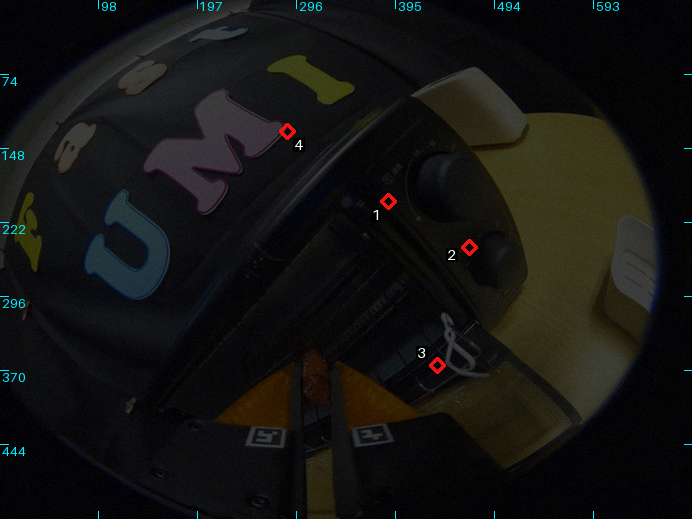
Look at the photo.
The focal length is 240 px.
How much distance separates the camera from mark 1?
0.097 metres
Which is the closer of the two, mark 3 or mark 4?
mark 3
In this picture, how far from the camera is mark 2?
0.117 metres
